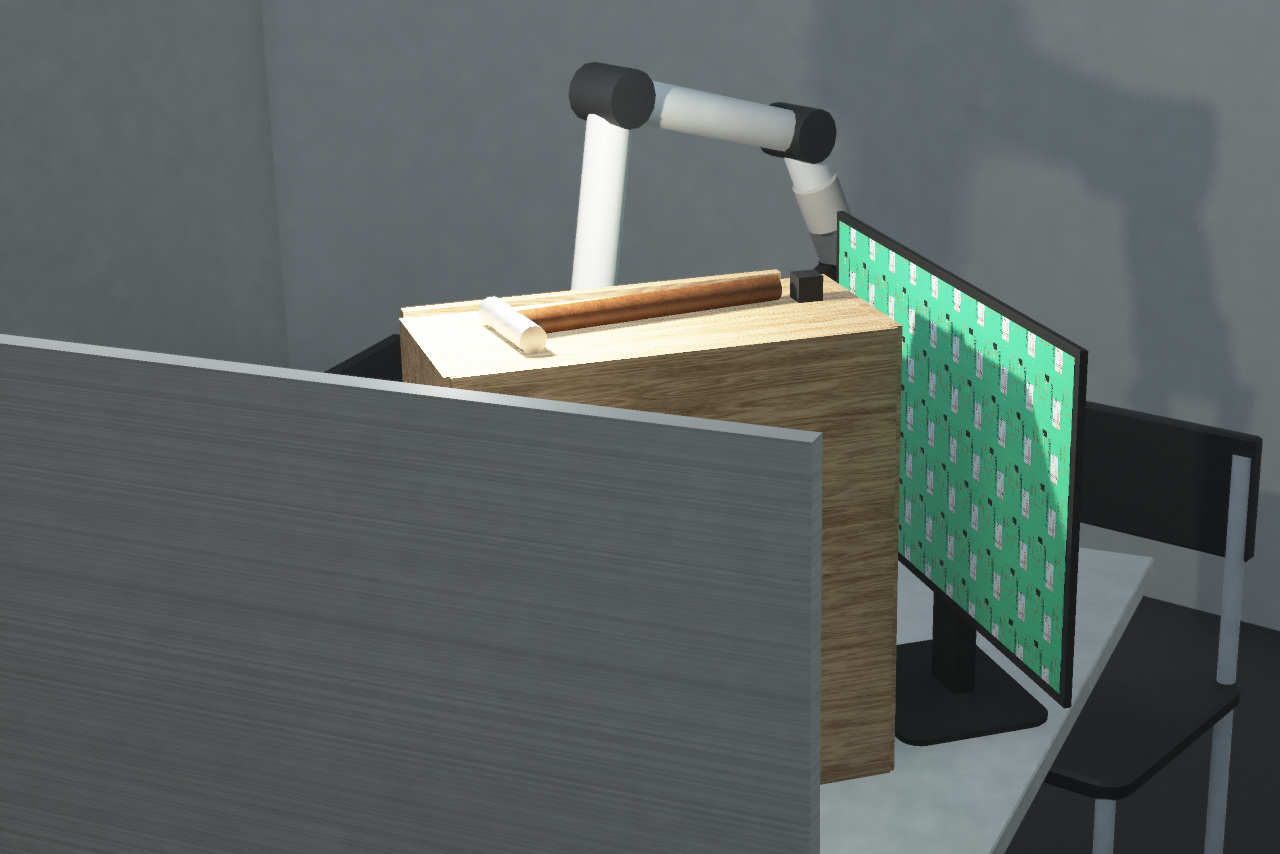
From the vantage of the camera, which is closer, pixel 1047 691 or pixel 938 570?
pixel 1047 691

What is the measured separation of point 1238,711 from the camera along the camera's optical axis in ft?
13.84

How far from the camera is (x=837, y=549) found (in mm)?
2100

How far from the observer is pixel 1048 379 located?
6.618ft

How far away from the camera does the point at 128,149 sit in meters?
5.76

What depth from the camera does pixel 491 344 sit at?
2.02m

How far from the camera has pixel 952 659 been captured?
2329 mm

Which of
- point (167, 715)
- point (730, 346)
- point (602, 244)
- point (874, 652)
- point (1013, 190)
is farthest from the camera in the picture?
point (1013, 190)

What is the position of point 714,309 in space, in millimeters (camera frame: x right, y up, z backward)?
(72, 113, -2117)

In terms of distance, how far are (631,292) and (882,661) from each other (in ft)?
1.49

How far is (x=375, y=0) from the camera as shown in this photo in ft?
18.82

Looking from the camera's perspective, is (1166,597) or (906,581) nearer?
(906,581)

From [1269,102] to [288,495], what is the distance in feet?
10.34

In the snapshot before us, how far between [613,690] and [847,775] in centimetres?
73.5

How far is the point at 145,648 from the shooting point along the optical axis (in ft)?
5.46

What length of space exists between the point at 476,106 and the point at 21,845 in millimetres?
3997

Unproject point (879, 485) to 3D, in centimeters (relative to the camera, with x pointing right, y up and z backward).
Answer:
(22.8, -5.6, -209.2)
